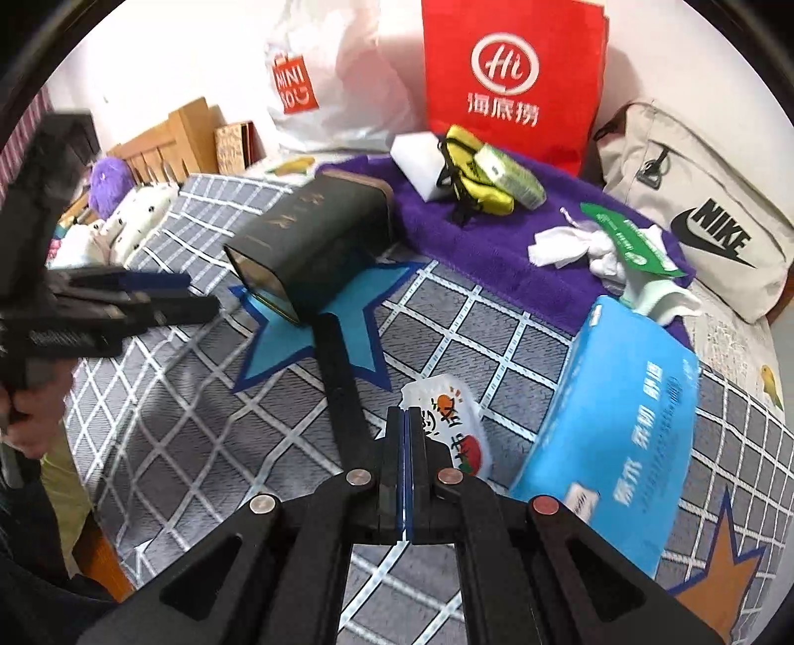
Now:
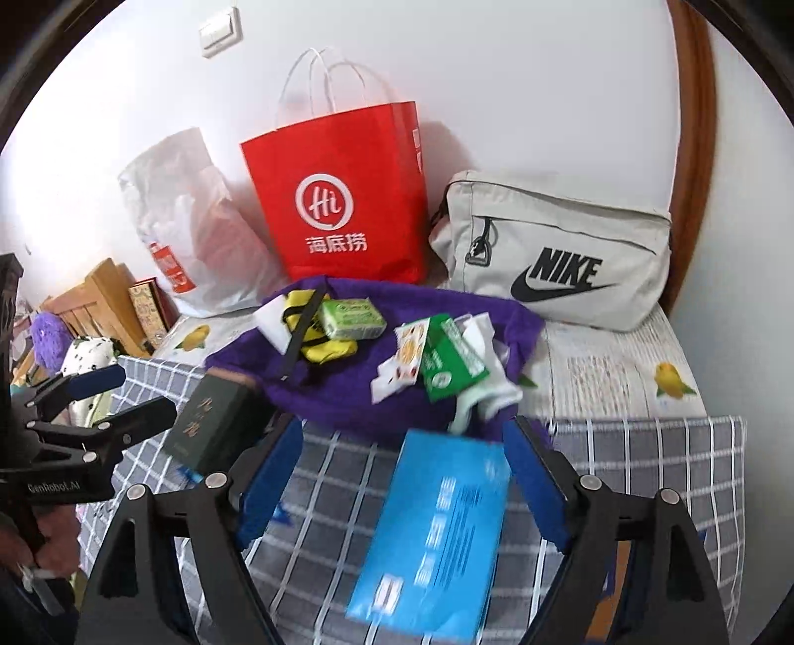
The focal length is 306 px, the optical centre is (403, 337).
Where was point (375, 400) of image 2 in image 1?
[535, 263]
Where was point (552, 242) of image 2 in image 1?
[716, 197]
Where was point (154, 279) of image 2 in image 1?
[250, 122]
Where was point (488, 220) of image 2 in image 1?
[665, 149]
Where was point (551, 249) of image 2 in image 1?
[715, 203]
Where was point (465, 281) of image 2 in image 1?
[629, 196]
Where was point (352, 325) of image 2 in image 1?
[519, 177]
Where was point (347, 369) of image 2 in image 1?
[496, 226]
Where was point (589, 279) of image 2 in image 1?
[737, 249]
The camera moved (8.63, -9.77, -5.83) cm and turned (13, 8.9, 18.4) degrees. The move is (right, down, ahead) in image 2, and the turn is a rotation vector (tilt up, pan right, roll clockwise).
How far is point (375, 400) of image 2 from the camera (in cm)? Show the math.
In image 1: (535, 263)
Lens distortion: too large to triangulate
Depth by eye: about 32.4 cm
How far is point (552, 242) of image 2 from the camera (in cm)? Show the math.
In image 1: (716, 197)
Lens distortion: too large to triangulate
Depth by eye: about 32.8 cm
